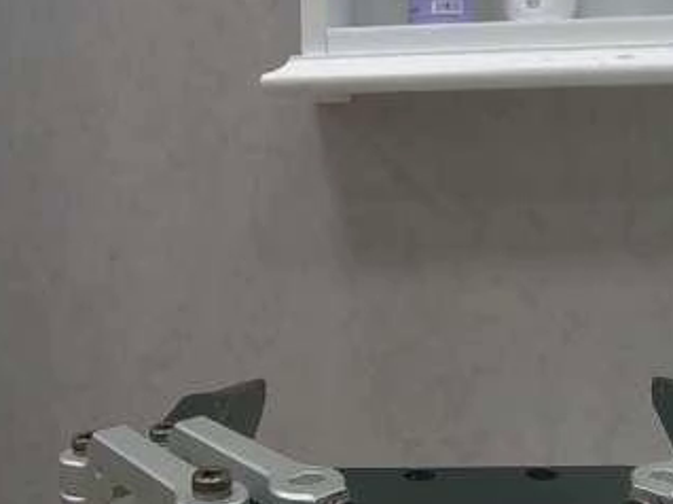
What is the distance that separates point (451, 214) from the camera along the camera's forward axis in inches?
24.74

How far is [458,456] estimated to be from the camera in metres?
0.650

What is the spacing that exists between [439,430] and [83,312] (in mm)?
302

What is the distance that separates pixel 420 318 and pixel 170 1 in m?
0.317

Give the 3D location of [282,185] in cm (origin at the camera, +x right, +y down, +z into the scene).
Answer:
(-4.1, -5.2, 65.5)

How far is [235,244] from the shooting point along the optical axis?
668 millimetres

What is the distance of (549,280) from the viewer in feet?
2.028

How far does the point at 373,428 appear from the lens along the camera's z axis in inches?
25.93

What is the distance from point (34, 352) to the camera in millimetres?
714

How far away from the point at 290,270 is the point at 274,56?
167mm

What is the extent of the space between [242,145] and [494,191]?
0.655ft

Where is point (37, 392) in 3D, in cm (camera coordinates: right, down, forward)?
(-24.4, 11.5, 71.8)

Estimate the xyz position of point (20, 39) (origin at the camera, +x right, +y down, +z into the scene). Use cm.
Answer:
(-25.5, -17.3, 69.1)

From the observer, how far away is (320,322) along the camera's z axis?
659 mm

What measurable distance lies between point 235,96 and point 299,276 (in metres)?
0.149

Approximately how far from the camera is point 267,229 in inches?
26.04

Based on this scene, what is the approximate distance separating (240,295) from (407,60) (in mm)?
241

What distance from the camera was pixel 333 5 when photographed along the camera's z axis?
57.9 cm
